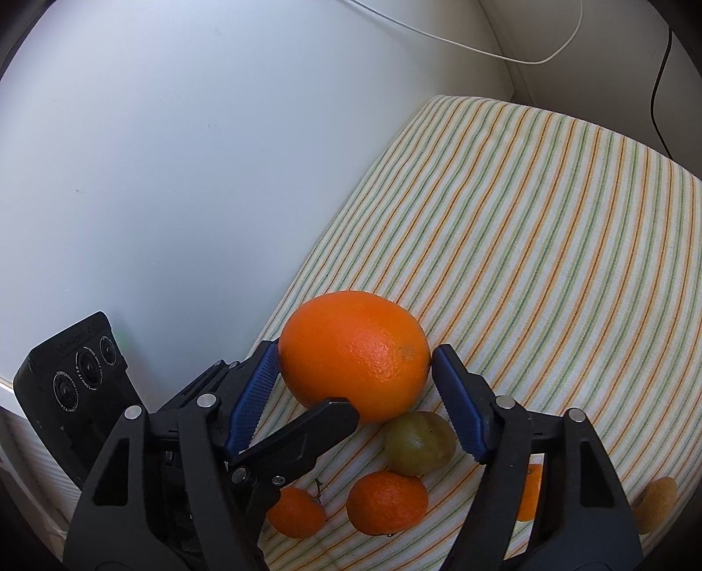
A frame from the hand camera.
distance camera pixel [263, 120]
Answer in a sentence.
I'd say 0.116 m.
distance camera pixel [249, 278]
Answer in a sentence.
I'd say 0.154 m.
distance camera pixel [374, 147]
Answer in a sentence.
I'd say 0.161 m.
